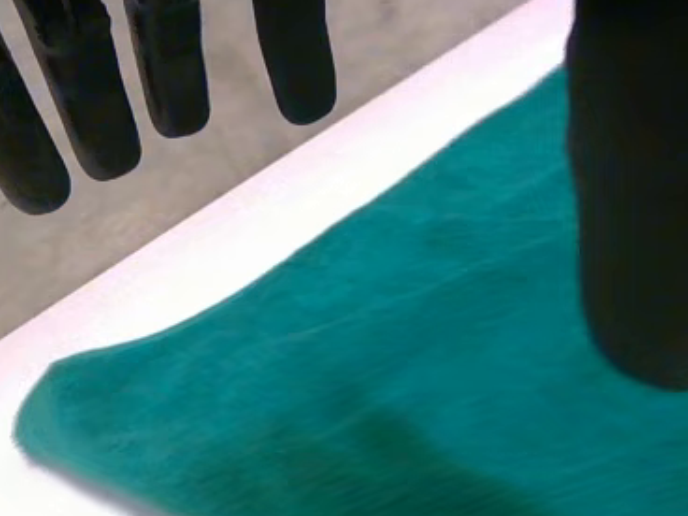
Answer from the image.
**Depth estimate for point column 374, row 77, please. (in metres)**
Depth: 0.779 metres.

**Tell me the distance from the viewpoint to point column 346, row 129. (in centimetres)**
Its depth is about 72.5 centimetres.

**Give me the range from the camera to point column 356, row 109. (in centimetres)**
Looks like 77.5 centimetres.

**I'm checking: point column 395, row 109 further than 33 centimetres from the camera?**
Yes.

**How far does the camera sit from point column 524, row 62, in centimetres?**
About 65.2 centimetres from the camera.

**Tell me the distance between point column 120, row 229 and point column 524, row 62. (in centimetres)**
Around 39.1 centimetres.

